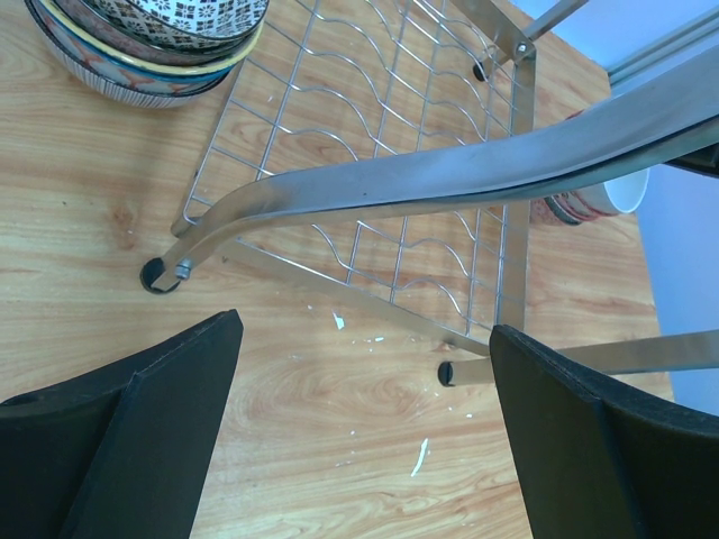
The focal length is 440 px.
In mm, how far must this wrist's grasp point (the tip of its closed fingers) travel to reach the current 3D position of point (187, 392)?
61

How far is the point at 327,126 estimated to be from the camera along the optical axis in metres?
0.39

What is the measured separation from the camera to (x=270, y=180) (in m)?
0.17

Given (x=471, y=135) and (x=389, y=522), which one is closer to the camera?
(x=389, y=522)

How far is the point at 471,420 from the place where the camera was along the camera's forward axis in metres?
0.42

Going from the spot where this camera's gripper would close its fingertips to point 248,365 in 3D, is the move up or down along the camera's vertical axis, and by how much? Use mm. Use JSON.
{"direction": "down", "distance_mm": 45}

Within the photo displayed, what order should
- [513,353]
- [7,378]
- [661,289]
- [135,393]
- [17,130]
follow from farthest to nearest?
1. [661,289]
2. [17,130]
3. [7,378]
4. [513,353]
5. [135,393]

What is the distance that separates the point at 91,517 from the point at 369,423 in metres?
0.29

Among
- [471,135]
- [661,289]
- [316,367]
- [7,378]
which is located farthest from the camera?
[661,289]

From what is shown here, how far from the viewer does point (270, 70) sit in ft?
1.19

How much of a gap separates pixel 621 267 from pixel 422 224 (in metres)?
0.42

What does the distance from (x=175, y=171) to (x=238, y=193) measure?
0.503ft

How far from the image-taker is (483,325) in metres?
0.46

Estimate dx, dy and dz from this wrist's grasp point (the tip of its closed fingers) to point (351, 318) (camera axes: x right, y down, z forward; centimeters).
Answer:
(-1.2, 1.8, 21.2)

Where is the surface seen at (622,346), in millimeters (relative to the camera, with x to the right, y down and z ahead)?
(166, 47, 281)

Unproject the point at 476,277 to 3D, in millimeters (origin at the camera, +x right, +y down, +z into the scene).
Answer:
(118, 5, 467)

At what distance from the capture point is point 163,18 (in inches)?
8.11

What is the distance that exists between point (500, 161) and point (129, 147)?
25.7cm

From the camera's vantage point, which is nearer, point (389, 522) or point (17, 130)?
point (17, 130)

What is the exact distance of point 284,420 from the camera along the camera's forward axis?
310mm

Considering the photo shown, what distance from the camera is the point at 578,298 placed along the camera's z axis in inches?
22.88

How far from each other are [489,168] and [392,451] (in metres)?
0.29

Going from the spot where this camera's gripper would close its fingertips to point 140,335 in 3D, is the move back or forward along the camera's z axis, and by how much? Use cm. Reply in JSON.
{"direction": "forward", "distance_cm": 11.8}

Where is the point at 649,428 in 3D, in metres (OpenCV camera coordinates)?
(0.043, 0.023, 0.066)

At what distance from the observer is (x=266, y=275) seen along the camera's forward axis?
0.33m

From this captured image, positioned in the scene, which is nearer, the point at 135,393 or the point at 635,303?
the point at 135,393

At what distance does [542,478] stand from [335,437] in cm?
24.6
